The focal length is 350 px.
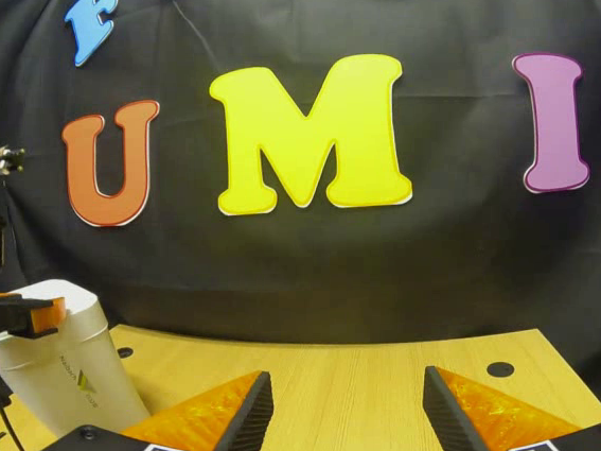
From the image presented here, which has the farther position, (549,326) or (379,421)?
(549,326)

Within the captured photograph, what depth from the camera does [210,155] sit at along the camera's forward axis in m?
0.624

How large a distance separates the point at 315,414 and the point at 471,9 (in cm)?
90.4

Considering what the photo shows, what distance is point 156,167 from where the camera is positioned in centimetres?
64.3

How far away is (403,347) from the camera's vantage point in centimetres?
64.6

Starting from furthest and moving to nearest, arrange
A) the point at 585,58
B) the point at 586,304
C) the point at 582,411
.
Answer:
the point at 586,304 → the point at 585,58 → the point at 582,411

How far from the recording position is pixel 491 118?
0.508 m

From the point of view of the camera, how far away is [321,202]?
605 mm

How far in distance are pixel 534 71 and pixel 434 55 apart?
0.206 m

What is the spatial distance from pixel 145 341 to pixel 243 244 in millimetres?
420

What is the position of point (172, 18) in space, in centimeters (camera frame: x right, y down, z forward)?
(-30.8, -51.4, 58.1)

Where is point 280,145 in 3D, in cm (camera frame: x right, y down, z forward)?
(-3.9, -16.3, 59.6)

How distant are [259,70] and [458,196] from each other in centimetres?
45.7

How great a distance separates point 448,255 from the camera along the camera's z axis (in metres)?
0.583

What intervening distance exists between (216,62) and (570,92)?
2.325 feet

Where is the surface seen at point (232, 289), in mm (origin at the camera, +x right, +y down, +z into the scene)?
(-142, 147, 676)

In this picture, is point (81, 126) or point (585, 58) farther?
point (81, 126)

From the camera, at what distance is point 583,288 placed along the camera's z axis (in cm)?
53.3

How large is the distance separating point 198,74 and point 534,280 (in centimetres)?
83.3

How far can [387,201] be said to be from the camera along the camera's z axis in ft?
1.903

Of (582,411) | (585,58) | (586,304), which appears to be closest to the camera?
(582,411)

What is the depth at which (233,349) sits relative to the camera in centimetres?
70.8

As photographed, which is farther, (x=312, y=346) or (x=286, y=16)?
(x=312, y=346)
